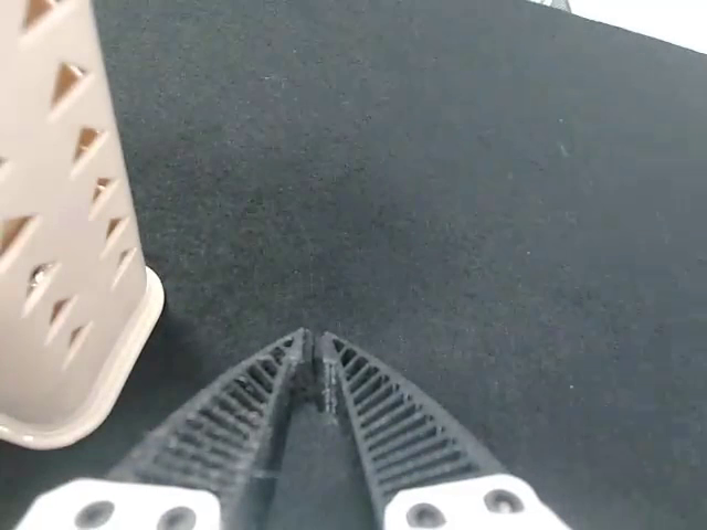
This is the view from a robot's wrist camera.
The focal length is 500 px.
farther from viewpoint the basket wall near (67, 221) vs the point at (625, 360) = the point at (625, 360)
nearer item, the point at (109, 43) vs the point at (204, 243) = the point at (204, 243)
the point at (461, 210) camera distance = 287 mm
